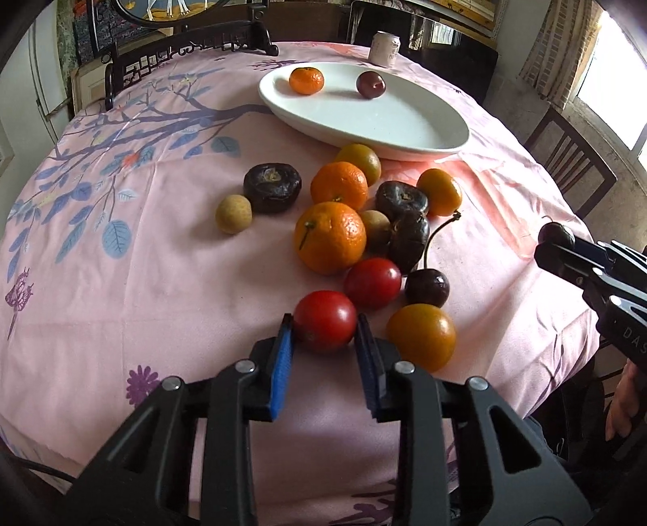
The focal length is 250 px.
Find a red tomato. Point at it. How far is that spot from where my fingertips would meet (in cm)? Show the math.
Where the fingertips would meet: pixel (322, 321), depth ≈ 13.1 cm
Red tomato: pixel (325, 319), depth ≈ 10.5 cm
Ahead = object depth − fingertip depth = 10.5 − 13.1 = -2.6 cm
Right of the fingertips ≈ 0.1 cm
Down from the fingertips ≈ -0.8 cm
Straight-line distance = √(ahead² + right² + down²) = √((-2.6)² + 0.1² + (-0.8)²) = 2.7 cm
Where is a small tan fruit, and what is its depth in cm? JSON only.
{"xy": [233, 213], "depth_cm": 14.4}
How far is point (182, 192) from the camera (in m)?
0.170
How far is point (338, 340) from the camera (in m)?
0.106
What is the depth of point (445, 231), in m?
0.184
